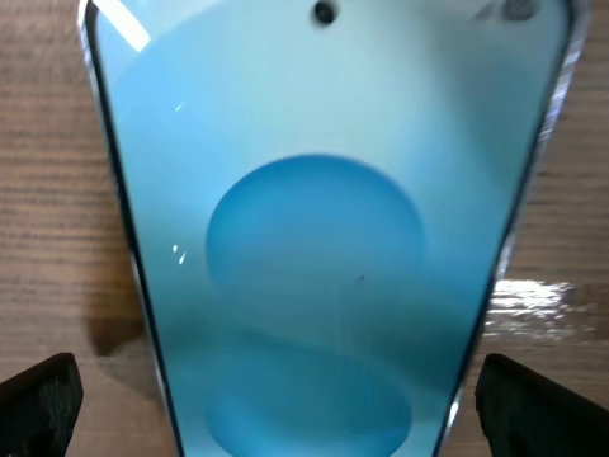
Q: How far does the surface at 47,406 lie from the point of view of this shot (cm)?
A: 7.9
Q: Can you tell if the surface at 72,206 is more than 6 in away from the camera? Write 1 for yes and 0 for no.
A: 0
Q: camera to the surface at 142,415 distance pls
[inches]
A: 4.5
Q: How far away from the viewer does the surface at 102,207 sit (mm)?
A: 81
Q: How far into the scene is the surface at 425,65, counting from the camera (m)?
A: 0.062
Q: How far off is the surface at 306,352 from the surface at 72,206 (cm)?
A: 5.7
